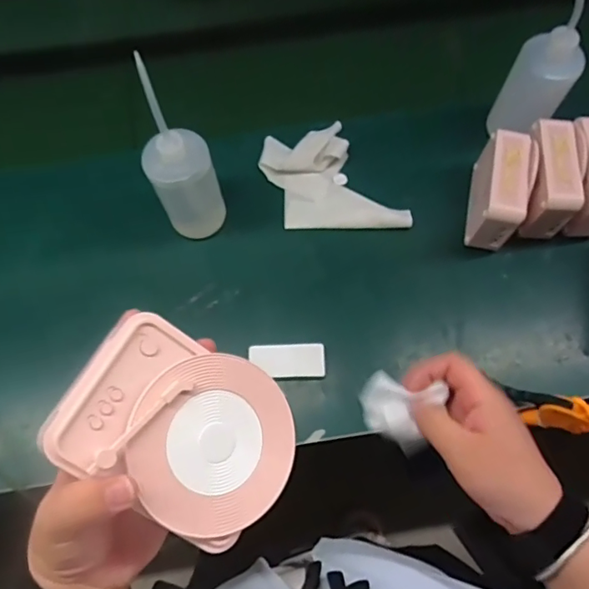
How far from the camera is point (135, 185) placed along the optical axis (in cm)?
71.5

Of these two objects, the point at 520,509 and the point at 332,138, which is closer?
the point at 520,509

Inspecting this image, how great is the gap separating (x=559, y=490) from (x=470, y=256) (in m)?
0.377

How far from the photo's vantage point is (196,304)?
66.3cm

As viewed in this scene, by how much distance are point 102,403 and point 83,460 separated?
0.031m

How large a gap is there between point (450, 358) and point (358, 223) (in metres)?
0.322

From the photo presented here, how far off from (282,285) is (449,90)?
18.31 inches

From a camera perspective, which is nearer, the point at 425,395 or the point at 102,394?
the point at 102,394

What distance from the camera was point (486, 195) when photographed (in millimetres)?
633

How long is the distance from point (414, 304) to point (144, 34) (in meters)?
0.730

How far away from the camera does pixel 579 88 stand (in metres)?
1.217

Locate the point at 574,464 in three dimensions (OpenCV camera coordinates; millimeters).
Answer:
(814, 494, 1541)

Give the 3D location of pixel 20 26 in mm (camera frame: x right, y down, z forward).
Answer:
(-507, -496, 981)

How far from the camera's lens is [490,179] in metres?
0.630

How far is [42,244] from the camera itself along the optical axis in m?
0.715

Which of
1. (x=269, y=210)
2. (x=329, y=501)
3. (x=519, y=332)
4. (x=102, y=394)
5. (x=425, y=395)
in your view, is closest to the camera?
(x=102, y=394)

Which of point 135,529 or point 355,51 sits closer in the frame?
point 135,529

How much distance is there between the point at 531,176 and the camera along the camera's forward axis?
0.624m

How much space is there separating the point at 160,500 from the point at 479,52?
32.05 inches

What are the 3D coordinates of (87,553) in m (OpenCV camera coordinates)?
(-0.118, 0.147, 0.302)

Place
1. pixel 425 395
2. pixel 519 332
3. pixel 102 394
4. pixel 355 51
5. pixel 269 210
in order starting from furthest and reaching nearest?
pixel 355 51, pixel 269 210, pixel 519 332, pixel 425 395, pixel 102 394

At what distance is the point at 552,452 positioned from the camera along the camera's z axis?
5.156 feet

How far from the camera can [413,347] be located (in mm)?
652
